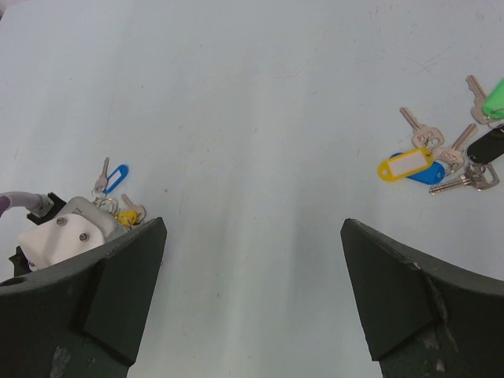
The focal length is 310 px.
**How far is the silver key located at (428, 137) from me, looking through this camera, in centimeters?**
Its depth is about 28.8 cm.

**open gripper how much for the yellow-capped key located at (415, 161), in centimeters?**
Something like 2.1 cm.

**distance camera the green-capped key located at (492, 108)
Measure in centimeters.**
Close to 27.4 cm.

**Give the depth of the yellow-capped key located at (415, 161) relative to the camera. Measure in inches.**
About 11.0 in from the camera.

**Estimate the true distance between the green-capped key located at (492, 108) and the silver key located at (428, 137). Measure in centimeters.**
approx 5.8 cm

